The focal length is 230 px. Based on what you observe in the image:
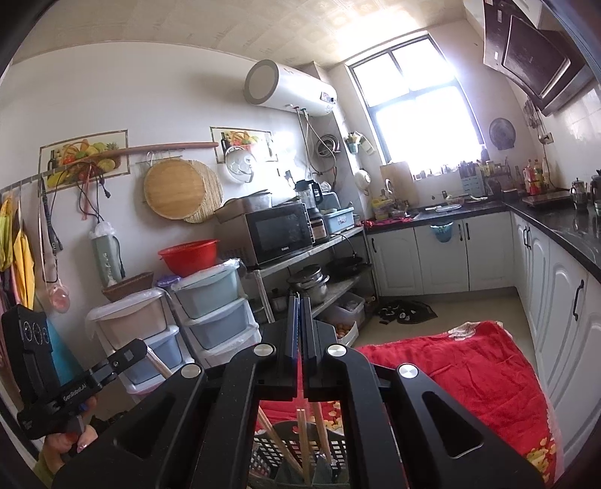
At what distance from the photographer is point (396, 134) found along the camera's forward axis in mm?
2056

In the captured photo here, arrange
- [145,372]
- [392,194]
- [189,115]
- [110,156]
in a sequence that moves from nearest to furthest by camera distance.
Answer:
[145,372] < [110,156] < [189,115] < [392,194]

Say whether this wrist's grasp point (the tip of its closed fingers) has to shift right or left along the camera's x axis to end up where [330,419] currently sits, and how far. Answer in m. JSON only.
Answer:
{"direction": "right", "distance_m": 0.062}

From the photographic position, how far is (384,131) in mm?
2134

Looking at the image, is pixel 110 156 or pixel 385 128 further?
pixel 385 128

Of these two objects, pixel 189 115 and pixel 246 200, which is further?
pixel 189 115

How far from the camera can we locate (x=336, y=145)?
80.82 inches

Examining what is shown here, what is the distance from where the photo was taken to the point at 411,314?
1.62 metres

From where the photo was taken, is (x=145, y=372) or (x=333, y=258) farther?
(x=333, y=258)

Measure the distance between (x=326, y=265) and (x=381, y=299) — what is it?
598mm

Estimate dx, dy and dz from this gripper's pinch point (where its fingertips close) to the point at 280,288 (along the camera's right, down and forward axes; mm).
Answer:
(-127, 240, 1426)

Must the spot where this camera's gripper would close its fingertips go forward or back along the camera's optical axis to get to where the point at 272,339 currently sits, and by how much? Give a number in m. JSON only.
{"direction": "back", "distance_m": 0.041}

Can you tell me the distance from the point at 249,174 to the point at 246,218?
0.53 m

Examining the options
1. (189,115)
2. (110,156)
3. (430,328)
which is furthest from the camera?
(430,328)

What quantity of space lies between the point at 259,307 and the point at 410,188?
5.751ft

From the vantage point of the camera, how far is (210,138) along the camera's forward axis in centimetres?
134.8

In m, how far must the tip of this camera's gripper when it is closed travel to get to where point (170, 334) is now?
0.87

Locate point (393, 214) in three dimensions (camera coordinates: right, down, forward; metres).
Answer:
(0.866, -0.298, 1.967)

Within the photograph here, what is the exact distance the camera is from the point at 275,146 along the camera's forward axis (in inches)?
70.33

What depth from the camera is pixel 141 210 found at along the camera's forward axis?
39.06 inches

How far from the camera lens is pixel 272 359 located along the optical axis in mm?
74

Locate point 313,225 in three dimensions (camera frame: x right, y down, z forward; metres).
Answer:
(0.098, -0.141, 1.468)

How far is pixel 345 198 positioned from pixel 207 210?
137.9 cm

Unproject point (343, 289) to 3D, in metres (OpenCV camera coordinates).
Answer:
(0.312, 0.289, 1.551)

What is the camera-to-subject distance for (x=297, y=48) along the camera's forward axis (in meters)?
1.68

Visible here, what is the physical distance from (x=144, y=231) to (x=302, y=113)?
1.66 meters

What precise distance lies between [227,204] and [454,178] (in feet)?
6.40
